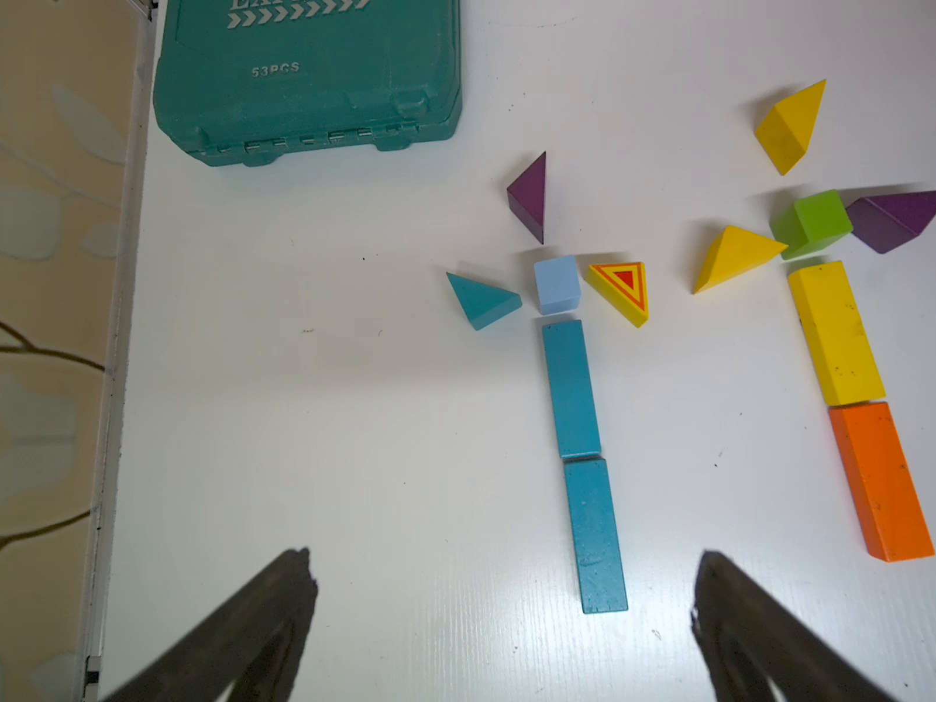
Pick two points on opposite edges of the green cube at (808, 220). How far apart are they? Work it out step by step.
True size ≈ 3.4 cm
Edges: (800, 199), (820, 249)
Size in the image = √((820 − 800)² + (249 − 199)²) = 54 px
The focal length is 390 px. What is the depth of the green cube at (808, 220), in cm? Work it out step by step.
Distance = focal length × true size / size in the image = 390 × 3.4 / 54 = 24.6 cm
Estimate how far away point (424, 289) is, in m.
0.317
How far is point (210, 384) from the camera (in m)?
0.326
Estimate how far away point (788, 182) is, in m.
0.297
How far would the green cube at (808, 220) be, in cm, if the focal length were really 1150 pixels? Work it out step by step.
Distance = focal length × true size / size in the image = 1150 × 3.4 / 54 = 72.4 cm
